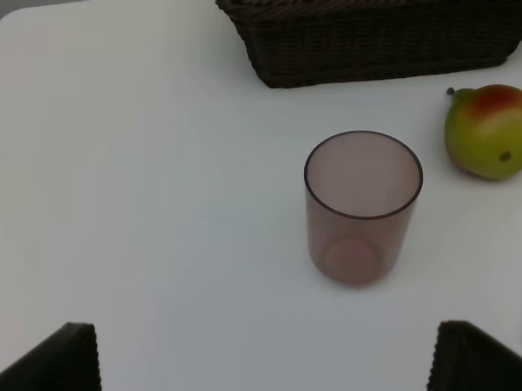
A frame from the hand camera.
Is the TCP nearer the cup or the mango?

the cup

